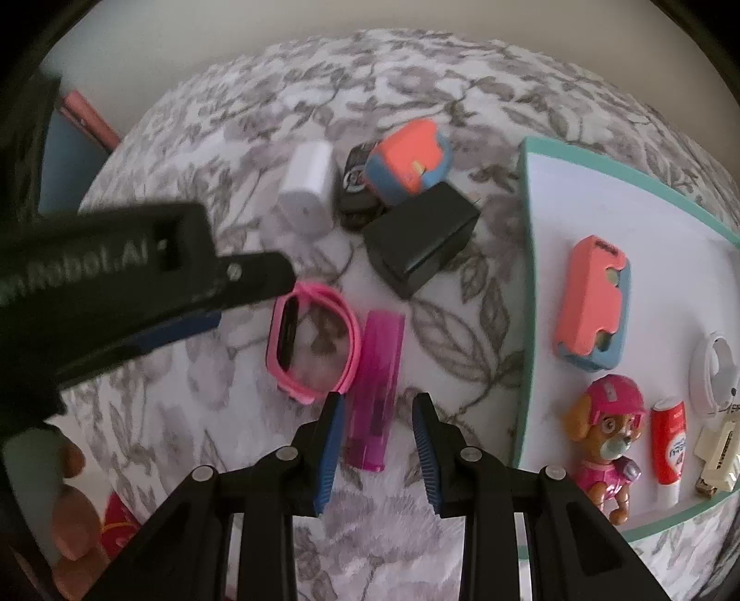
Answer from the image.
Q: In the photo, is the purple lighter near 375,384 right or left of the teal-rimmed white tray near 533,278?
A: left
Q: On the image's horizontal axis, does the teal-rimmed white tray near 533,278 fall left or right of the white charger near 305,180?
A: right
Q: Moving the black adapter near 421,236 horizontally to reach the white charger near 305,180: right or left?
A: left
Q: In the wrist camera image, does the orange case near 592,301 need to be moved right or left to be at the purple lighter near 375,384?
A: left
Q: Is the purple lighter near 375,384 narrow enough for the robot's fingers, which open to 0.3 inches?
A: no
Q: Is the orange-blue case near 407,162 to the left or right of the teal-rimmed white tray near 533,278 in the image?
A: left
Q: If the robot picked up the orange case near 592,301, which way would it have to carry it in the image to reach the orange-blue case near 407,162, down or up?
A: up
